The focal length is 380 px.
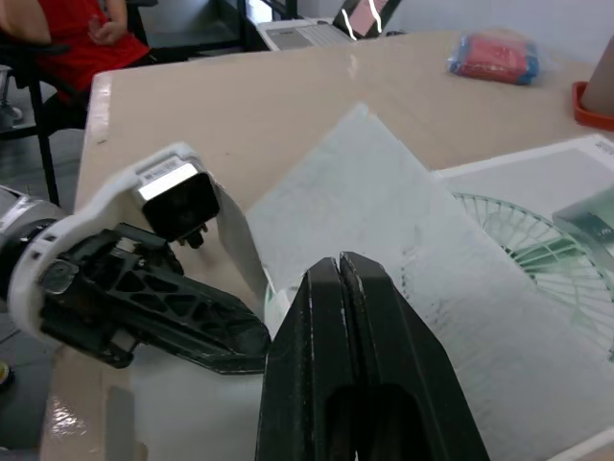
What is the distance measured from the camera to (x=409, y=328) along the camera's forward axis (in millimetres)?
67

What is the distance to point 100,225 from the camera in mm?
180

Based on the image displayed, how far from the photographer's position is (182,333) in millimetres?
152

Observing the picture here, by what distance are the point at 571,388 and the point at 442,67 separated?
23.08 inches

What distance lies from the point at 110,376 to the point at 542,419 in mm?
221

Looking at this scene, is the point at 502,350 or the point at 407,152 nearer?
the point at 502,350

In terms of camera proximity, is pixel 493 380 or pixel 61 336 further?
pixel 61 336

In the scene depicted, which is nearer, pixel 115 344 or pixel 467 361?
pixel 467 361

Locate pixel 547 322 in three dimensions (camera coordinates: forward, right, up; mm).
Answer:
(94, 61, -23)

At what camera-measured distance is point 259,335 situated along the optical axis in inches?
5.90

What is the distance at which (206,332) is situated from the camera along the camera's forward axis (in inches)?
5.85

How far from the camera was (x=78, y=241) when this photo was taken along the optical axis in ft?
0.560

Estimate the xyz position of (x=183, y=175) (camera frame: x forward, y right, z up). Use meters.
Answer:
(0.196, -0.065, 0.029)

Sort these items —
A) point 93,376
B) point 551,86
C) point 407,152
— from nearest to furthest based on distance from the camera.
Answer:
1. point 407,152
2. point 93,376
3. point 551,86

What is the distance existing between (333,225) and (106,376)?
0.568ft

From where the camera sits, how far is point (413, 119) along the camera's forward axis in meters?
0.454

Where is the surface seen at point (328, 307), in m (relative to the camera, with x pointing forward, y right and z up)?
(0.070, 0.004, -0.014)

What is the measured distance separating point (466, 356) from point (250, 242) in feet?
0.400

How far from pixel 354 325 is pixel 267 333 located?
0.088 metres

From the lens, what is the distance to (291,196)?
17.1 cm

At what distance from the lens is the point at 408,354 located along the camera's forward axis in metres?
0.062

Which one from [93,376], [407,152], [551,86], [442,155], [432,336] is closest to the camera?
[432,336]
